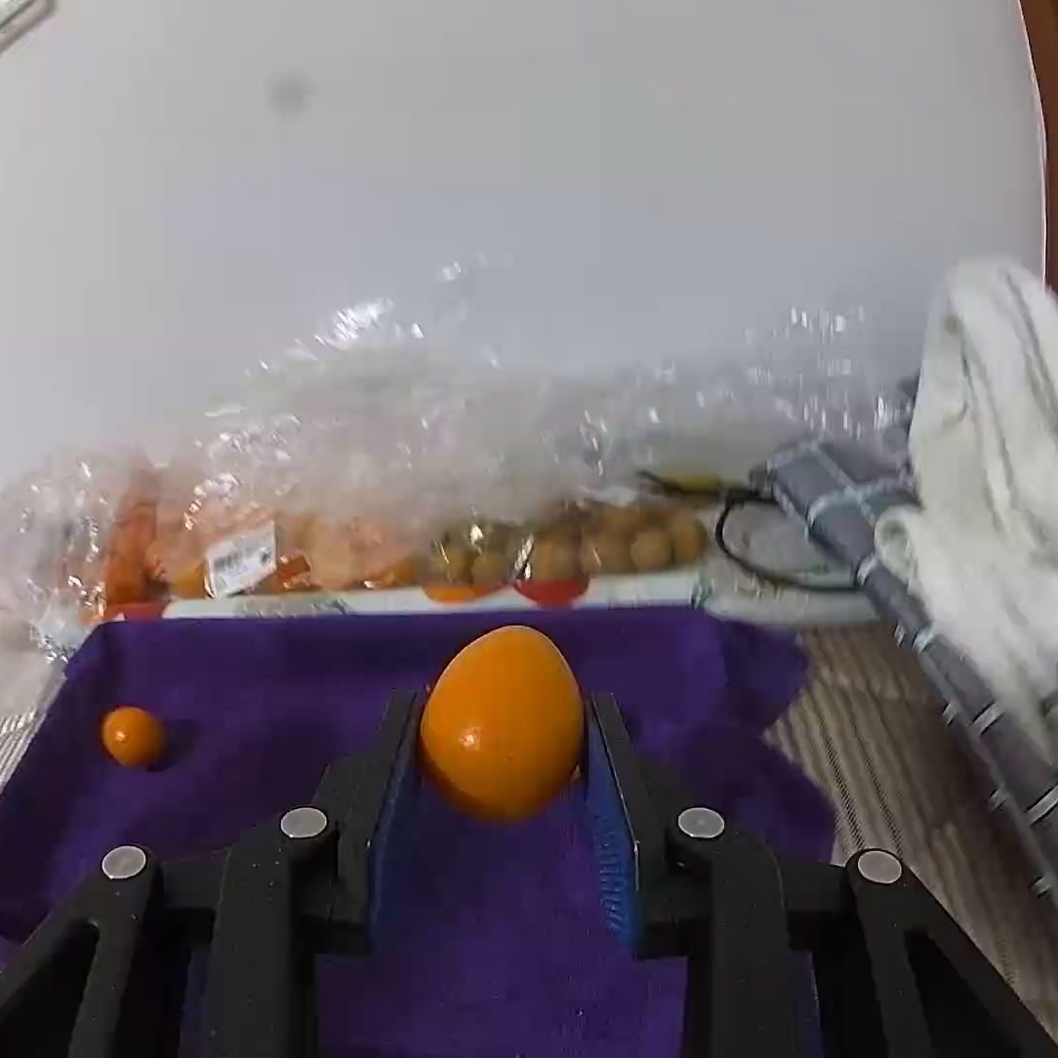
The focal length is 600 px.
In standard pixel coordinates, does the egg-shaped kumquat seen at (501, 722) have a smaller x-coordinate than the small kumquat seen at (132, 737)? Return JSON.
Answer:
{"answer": "no"}
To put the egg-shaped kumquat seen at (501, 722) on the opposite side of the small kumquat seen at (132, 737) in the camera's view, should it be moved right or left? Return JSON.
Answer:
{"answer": "left"}
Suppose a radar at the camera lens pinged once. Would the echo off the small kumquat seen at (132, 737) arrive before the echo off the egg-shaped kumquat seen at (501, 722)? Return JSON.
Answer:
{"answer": "no"}
